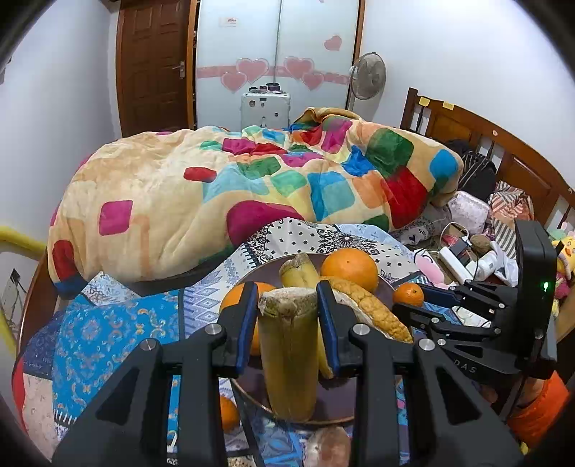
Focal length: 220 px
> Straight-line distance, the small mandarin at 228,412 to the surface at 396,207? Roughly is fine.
564 mm.
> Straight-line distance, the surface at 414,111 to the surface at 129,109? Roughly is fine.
2769 mm.
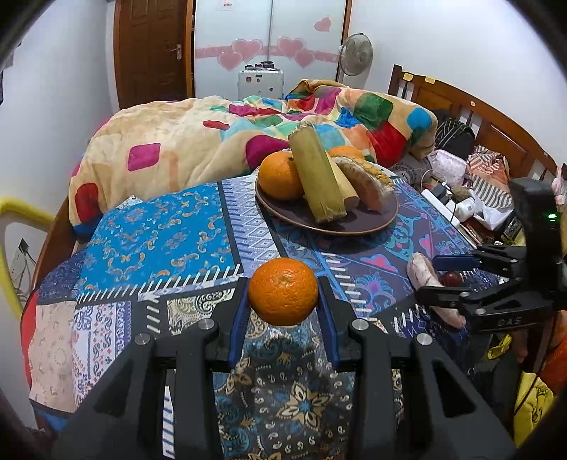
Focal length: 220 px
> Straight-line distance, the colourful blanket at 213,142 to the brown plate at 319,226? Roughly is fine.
410 mm.
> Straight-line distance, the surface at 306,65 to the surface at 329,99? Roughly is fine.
1361 mm.
